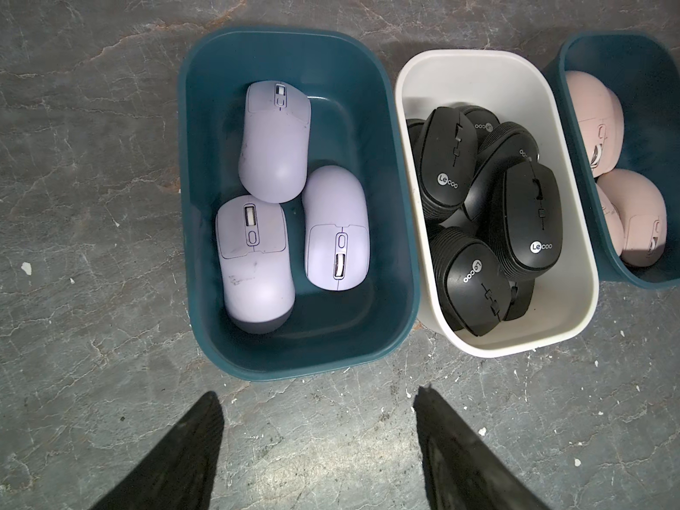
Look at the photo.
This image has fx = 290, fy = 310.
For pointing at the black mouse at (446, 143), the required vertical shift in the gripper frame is up.
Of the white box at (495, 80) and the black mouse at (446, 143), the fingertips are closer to the black mouse.
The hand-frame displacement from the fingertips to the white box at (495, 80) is 6.8 inches to the right, 3.8 inches up and 10.4 inches forward.
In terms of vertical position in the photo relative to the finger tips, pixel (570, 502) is further down.
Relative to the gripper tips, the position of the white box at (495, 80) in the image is higher.
